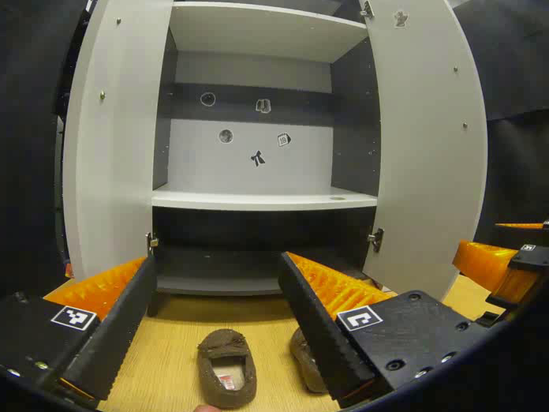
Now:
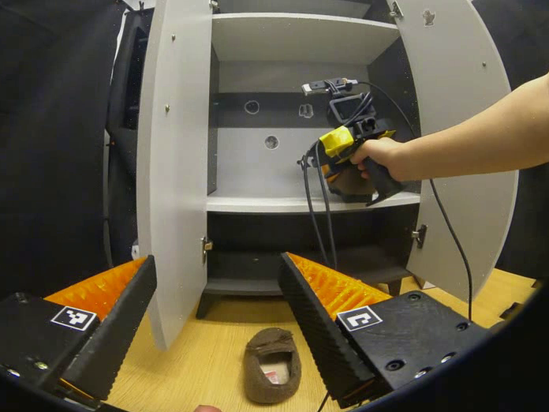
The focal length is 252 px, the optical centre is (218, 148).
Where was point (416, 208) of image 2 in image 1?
[373, 211]
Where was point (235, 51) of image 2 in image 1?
[196, 41]
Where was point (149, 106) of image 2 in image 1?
[80, 93]
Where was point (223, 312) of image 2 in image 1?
[173, 312]
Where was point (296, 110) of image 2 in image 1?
[253, 104]
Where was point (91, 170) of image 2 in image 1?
[43, 159]
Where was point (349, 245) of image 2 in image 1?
[302, 246]
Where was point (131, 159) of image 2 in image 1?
hidden
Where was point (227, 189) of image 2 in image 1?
[176, 184]
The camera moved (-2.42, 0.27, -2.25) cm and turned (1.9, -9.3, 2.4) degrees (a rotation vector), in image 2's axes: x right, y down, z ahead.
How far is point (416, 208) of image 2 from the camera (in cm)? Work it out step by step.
Same point in image 1: (373, 211)
Lens distortion: too large to triangulate
Estimated depth ≈ 43.8 cm
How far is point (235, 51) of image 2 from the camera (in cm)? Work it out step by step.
Same point in image 1: (196, 41)
Lens distortion: too large to triangulate
Estimated depth ≈ 68.4 cm
